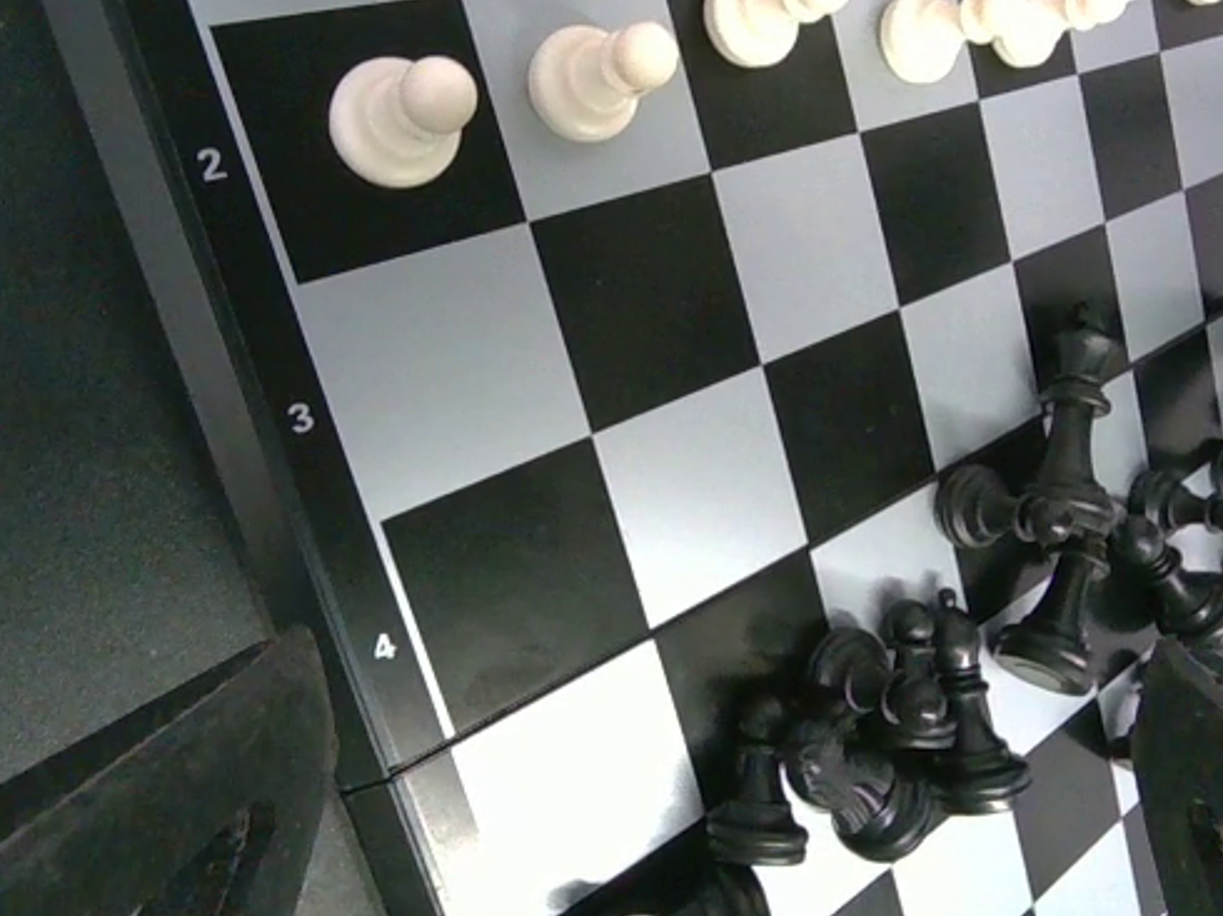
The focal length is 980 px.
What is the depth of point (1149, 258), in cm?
21.8
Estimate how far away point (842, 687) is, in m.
0.159
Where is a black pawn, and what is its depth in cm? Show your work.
Location: (757, 829)
Edge pixels: (757, 700), (757, 864)
Apparent span = 864 - 700 = 164 px
Actual span ≈ 2.3 cm
Depth = focal length · actual span / apparent span = 980 · 2.3 / 164 = 13.7 cm
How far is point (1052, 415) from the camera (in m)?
0.190
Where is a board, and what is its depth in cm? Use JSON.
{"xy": [572, 423], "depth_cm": 14.0}
